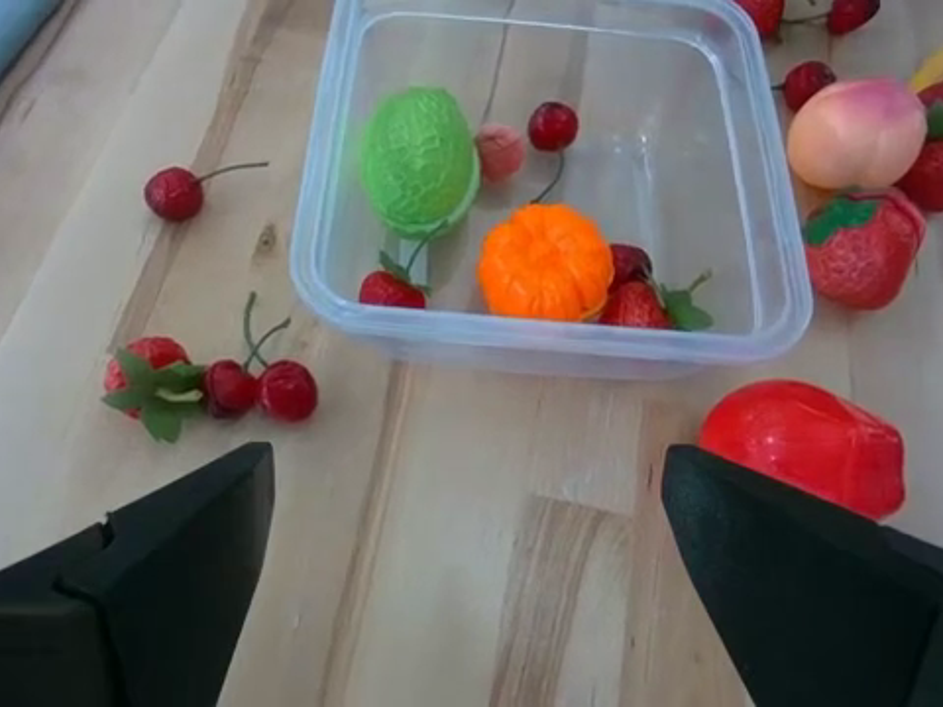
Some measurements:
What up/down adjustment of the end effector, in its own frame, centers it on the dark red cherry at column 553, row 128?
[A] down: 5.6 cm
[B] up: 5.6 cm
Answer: [B] up: 5.6 cm
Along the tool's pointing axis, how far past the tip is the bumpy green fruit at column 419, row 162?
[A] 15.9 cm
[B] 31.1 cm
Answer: [A] 15.9 cm
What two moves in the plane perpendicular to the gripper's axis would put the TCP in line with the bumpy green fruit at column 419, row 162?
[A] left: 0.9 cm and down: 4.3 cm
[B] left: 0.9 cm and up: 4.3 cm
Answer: [B] left: 0.9 cm and up: 4.3 cm
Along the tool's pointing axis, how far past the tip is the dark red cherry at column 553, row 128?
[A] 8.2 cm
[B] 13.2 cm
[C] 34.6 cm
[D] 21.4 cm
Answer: [D] 21.4 cm
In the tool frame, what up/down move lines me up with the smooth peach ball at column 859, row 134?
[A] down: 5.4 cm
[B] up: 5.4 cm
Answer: [B] up: 5.4 cm
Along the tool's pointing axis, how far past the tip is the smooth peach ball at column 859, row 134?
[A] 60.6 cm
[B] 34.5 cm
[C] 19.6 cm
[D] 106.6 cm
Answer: [C] 19.6 cm
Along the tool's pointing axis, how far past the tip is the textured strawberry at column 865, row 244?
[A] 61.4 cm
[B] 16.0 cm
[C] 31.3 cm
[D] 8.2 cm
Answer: [B] 16.0 cm
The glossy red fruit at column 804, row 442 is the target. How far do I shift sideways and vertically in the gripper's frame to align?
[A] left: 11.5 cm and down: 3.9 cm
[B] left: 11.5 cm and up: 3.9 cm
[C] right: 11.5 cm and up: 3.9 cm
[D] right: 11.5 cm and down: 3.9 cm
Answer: [D] right: 11.5 cm and down: 3.9 cm
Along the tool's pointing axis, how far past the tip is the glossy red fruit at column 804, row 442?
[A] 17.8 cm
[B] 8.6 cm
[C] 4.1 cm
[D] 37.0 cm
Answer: [B] 8.6 cm
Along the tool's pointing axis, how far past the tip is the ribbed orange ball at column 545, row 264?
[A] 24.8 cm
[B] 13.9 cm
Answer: [B] 13.9 cm
